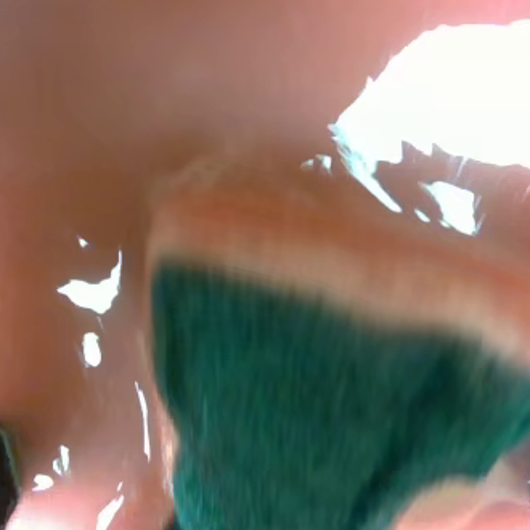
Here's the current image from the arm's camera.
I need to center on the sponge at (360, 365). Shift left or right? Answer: right
